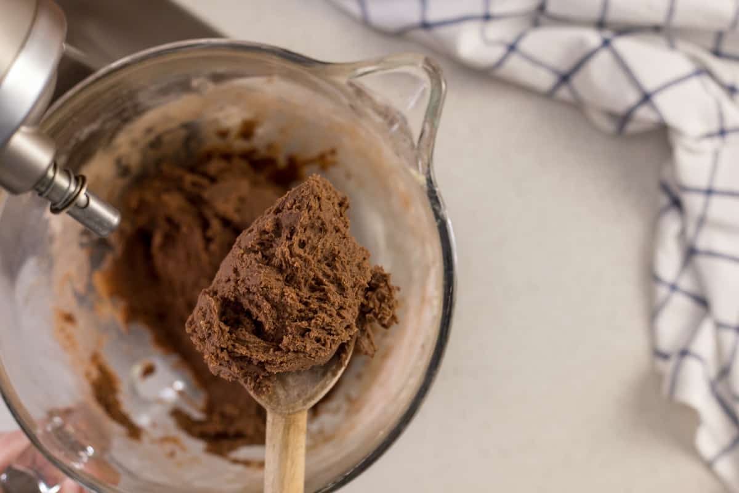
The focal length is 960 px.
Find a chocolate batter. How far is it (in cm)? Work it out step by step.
Pixel: (191, 260)
Endpoints: (208, 449), (217, 133)
Apparent span = √((217 - 208)² + (449 - 133)²) = 316 px
Actual span ≈ 16.6 cm
Distance from the camera = focal length × actual span / apparent span = 960 × 16.6 / 316 = 50.4 cm
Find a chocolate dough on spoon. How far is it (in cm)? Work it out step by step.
Pixel: (291, 291)
Endpoints: (210, 368), (350, 233)
Apparent span = √((350 - 210)² + (368 - 233)²) = 194 px
Actual span ≈ 8.2 cm
Distance from the camera = focal length × actual span / apparent span = 960 × 8.2 / 194 = 40.6 cm
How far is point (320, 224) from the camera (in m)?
0.402
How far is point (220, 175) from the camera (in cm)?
50.5
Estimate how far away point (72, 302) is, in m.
0.501
